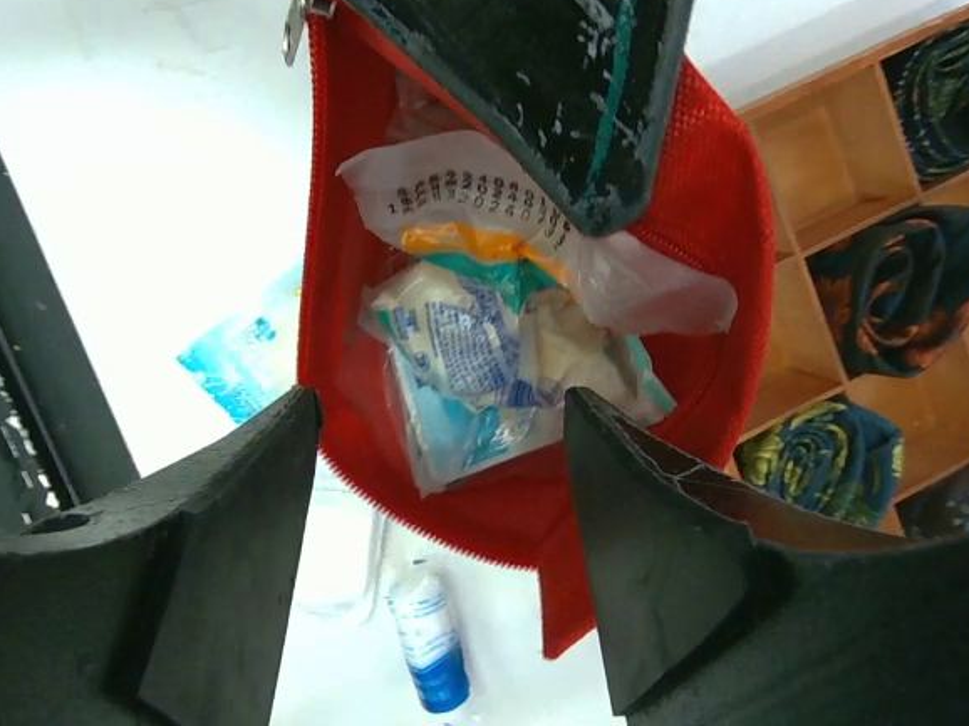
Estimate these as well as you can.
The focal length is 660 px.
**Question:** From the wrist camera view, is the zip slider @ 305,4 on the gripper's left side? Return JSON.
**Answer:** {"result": true}

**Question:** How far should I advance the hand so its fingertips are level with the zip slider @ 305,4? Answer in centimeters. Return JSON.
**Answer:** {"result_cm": 2.1}

